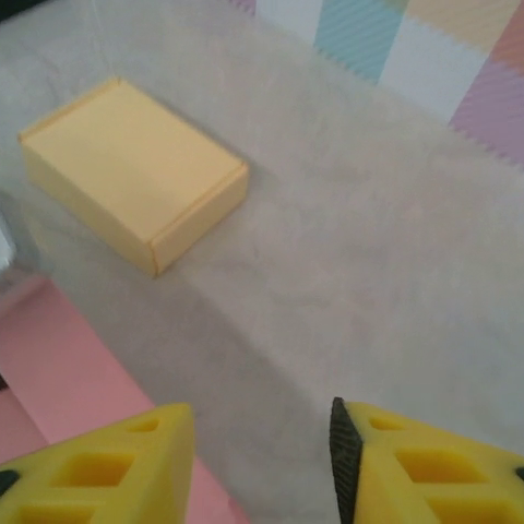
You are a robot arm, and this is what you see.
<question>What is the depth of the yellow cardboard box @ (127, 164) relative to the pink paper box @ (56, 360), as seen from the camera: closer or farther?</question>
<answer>farther</answer>
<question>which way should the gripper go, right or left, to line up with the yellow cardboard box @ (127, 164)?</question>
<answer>left</answer>
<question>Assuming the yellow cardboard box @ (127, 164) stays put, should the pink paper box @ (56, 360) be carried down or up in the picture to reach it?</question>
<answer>up</answer>
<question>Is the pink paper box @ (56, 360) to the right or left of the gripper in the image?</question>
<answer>left</answer>
